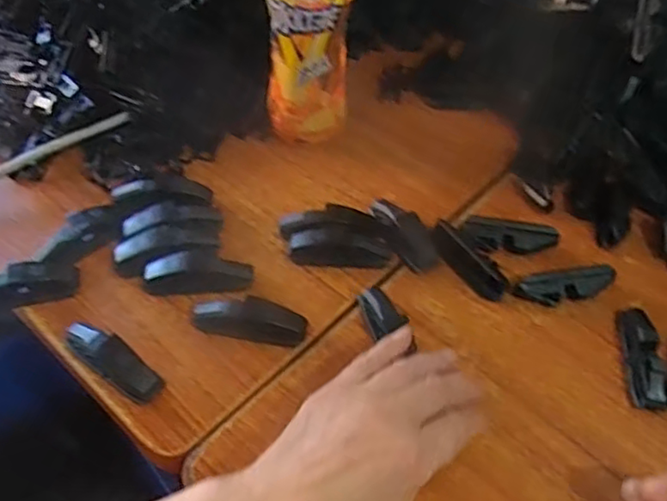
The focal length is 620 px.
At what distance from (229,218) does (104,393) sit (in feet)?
0.521

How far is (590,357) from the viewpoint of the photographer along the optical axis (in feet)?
1.362

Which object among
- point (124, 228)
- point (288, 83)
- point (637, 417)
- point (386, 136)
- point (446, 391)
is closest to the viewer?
point (446, 391)

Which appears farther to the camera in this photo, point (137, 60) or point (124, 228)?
point (137, 60)

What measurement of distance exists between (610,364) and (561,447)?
2.88 inches

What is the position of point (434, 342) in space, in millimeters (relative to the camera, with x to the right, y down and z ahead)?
(67, 61, 412)

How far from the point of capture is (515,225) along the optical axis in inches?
18.40

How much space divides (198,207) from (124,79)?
14.8 centimetres

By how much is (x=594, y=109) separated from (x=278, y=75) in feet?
0.912

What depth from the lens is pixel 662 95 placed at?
20.88 inches

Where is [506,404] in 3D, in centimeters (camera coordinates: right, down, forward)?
(10.8, 9.6, 38.9)

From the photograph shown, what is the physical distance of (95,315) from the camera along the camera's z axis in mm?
422

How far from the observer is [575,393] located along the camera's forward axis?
0.400m

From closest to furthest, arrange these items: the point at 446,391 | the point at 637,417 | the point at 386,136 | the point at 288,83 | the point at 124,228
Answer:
1. the point at 446,391
2. the point at 637,417
3. the point at 124,228
4. the point at 288,83
5. the point at 386,136

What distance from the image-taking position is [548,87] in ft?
1.890

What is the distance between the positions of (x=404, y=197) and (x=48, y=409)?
1.904 ft

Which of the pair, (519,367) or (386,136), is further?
(386,136)

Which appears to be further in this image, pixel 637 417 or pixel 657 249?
pixel 657 249

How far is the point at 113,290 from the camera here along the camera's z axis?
0.434m

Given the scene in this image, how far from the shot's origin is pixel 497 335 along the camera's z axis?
41.9 centimetres

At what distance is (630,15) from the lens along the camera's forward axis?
561 millimetres

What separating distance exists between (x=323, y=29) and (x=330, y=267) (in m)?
0.173

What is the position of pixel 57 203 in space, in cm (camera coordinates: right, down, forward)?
(-22.3, -3.8, 50.6)
